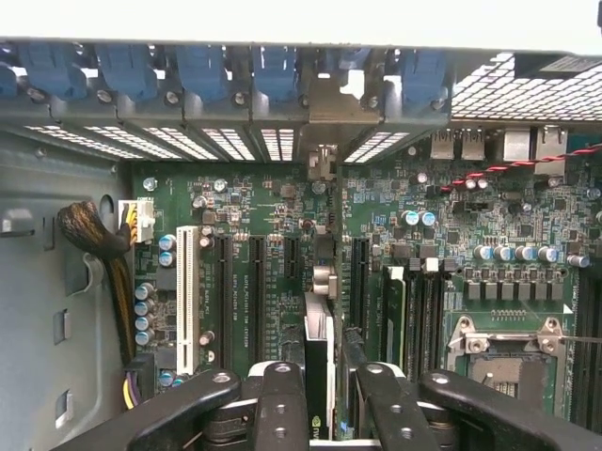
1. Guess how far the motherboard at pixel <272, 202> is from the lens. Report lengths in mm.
Around 223 mm
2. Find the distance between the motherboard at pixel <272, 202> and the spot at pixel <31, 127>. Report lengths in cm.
Around 12 cm
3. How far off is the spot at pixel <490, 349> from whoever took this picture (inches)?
Around 9 in
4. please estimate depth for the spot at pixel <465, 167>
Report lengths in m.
Around 0.22 m
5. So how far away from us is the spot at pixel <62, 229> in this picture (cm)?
Around 15 cm
